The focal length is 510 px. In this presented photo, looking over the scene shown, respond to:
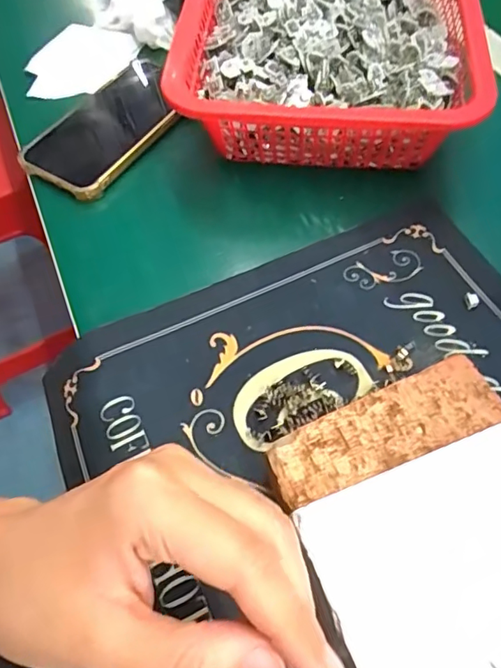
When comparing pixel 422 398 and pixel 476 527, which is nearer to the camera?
pixel 476 527

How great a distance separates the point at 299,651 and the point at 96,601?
6.1 centimetres

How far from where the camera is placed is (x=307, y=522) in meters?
0.213

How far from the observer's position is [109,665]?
0.509 ft

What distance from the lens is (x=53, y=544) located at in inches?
6.40

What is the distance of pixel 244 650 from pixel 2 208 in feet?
2.469

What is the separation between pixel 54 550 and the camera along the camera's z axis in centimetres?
16.2

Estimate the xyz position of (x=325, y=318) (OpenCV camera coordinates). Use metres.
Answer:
(0.046, -0.010, 0.313)

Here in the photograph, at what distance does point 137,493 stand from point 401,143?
288 millimetres

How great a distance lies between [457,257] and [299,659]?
0.857 feet

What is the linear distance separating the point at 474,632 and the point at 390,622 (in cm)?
3.0

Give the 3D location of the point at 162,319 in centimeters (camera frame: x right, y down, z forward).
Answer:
(-5.4, -0.9, 32.1)

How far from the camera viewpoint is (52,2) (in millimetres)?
608

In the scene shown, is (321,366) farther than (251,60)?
No

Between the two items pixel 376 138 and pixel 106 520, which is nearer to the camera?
pixel 106 520

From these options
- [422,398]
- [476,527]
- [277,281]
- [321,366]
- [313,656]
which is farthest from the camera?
[277,281]

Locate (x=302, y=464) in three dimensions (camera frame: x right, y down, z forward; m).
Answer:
(0.023, 0.057, 0.225)

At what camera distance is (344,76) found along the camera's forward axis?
342mm

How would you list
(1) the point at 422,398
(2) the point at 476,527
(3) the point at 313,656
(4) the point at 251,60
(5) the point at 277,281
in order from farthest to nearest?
(4) the point at 251,60 > (5) the point at 277,281 > (1) the point at 422,398 > (2) the point at 476,527 > (3) the point at 313,656

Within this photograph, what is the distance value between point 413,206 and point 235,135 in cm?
13.5

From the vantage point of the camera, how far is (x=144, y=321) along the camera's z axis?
0.321 meters

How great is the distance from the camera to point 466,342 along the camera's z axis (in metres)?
0.298

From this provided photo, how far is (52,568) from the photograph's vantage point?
161 mm
